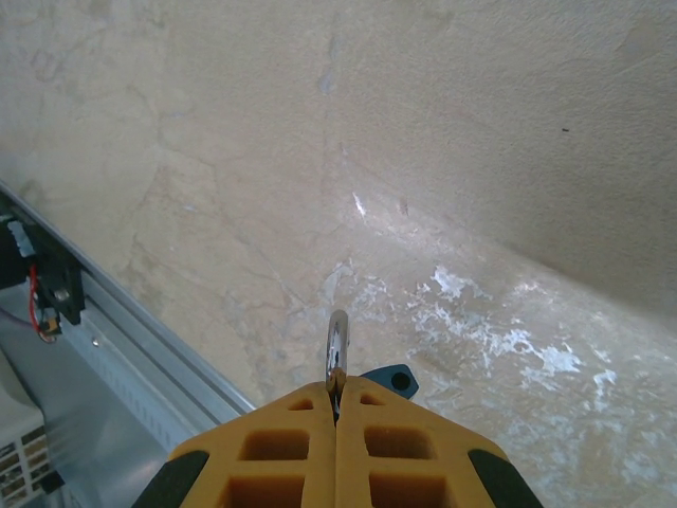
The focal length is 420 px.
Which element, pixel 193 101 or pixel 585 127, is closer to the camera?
pixel 585 127

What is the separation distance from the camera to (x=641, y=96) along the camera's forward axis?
0.09 metres

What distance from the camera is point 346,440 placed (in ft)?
0.22

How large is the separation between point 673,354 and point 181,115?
20.9cm

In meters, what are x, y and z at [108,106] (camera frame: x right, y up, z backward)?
(-0.134, 0.085, -0.243)

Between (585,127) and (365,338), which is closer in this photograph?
(585,127)

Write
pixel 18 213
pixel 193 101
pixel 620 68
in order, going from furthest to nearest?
pixel 18 213 → pixel 193 101 → pixel 620 68

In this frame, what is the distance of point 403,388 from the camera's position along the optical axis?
10.9cm

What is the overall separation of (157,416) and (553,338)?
315 millimetres

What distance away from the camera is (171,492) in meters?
0.05

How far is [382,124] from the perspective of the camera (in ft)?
0.45

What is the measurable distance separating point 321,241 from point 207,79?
0.09 meters

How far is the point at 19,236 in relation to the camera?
0.38 metres

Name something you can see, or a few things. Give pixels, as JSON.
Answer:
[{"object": "padlock", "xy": [336, 344]}]

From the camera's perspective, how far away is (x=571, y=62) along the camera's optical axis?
10.1 cm

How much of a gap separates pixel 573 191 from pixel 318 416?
0.09m

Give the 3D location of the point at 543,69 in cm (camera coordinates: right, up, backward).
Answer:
(5.2, 4.6, -10.5)

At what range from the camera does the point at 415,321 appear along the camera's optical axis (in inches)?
5.97
